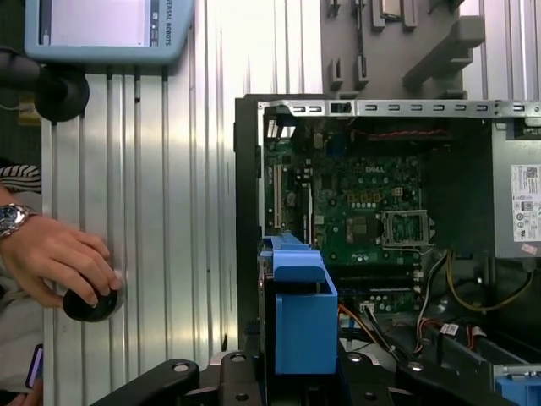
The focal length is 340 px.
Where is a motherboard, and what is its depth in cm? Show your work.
Position in the image: (350, 202)
Endpoints: (347, 134), (347, 297)
Size in the image = 297 − 134 = 163 px
Actual size ≈ 21.6 cm
Depth = focal length × actual size / size in the image = 340 × 21.6 / 163 = 45.1 cm
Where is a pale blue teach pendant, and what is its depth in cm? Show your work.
Position in the image: (72, 31)
Endpoints: (25, 32), (187, 32)
Size in the image = 187 − 25 = 162 px
Actual size ≈ 22.2 cm
Depth = focal length × actual size / size in the image = 340 × 22.2 / 162 = 46.6 cm
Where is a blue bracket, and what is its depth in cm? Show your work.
Position in the image: (307, 316)
Endpoints: (276, 307), (337, 300)
Size in the image = √((337 − 276)² + (307 − 300)²) = 61 px
Actual size ≈ 2.1 cm
Depth = focal length × actual size / size in the image = 340 × 2.1 / 61 = 11.7 cm
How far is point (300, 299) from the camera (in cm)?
11.5
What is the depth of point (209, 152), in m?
0.487
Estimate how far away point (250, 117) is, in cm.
31.2
